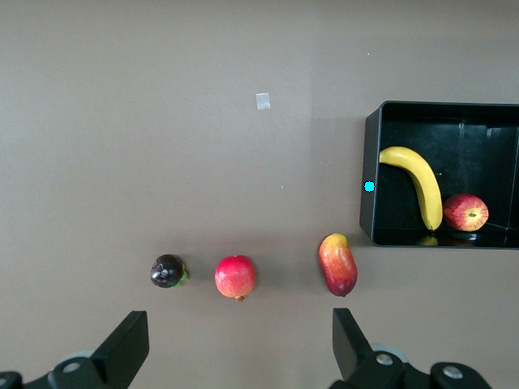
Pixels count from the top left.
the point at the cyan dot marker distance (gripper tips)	442mm
